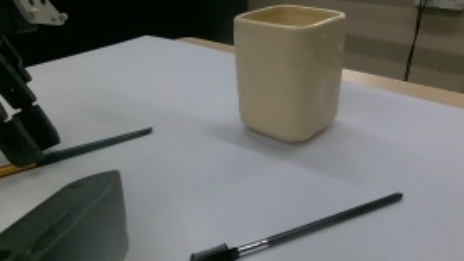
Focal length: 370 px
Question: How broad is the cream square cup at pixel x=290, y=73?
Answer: About 0.10 m.

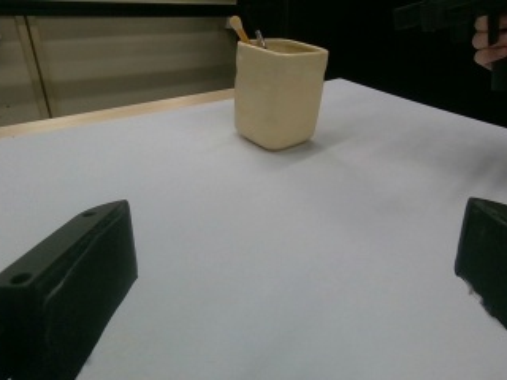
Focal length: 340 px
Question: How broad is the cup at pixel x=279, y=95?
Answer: About 0.10 m.

